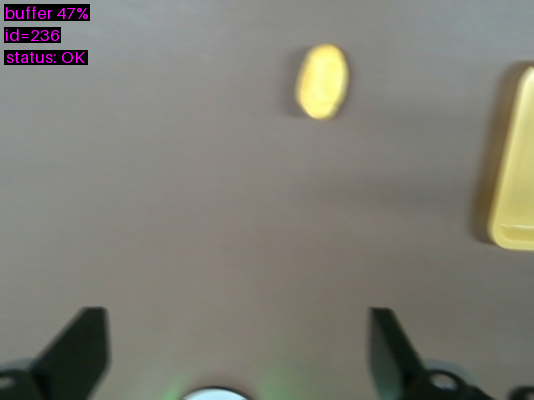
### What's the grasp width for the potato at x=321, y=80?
A grasp on the potato at x=321, y=80 requires a jaw opening of about 0.058 m.

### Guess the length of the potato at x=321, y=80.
A ruler laid along the potato at x=321, y=80 would read about 0.092 m.

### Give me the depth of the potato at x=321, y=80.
The potato at x=321, y=80 appears at a camera distance of 0.544 m.

